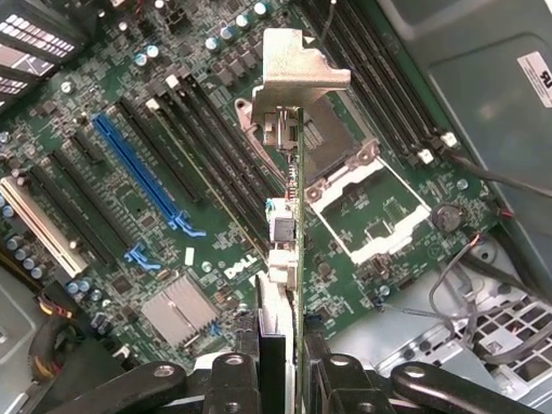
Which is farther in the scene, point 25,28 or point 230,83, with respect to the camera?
point 230,83

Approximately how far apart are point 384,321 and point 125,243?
0.223 meters

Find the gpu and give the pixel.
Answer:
[289, 211]

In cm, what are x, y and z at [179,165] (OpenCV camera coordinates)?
(-7.1, -3.0, 30.8)

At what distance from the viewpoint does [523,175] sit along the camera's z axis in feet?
0.941

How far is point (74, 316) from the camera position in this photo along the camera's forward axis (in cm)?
28.4

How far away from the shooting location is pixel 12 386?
0.800 feet

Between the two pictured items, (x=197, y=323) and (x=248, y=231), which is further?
(x=197, y=323)

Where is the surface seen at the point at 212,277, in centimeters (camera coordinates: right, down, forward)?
(-4.9, 5.4, 32.6)

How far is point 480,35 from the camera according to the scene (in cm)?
23.5

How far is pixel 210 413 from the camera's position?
0.265ft

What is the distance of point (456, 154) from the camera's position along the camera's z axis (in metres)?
0.309

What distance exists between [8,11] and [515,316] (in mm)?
390

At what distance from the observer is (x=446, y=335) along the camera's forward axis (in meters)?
0.363

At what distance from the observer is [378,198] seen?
1.079ft

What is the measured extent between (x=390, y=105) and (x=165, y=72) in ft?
0.536

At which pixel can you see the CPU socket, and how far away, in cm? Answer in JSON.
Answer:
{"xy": [363, 185], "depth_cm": 32.6}

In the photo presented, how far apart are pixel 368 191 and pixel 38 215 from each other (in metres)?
0.243

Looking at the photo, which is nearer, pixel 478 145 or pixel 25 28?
pixel 25 28
